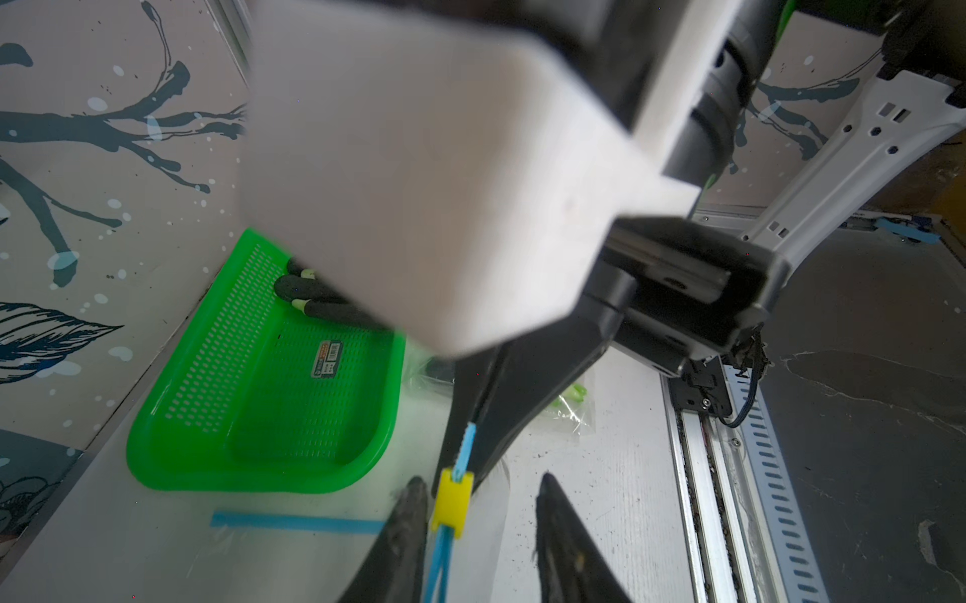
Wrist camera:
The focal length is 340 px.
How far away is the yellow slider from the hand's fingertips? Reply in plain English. The fingertips are 1.0 cm from the yellow slider.
